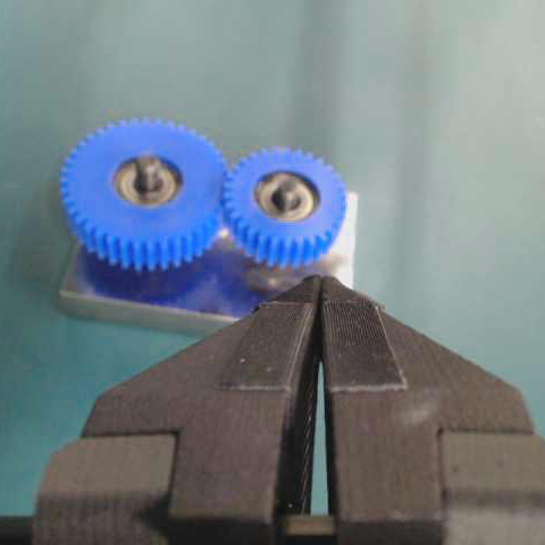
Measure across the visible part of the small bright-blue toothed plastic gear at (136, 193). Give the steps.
True size ≈ 7.9 cm
Endpoints: (61, 184), (220, 204)
Size in pixels = √((220 - 61)² + (204 - 184)²) = 160 px
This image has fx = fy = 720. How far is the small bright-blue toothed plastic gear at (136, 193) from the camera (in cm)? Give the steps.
Depth = focal length × true size / size in pixels = 720 × 7.9 / 160 = 35.5 cm
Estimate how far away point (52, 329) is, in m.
0.382
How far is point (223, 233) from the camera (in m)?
0.412
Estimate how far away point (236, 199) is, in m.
0.364
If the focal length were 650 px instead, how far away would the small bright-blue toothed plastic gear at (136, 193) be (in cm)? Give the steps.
Depth = focal length × true size / size in pixels = 650 × 7.9 / 160 = 32.1 cm
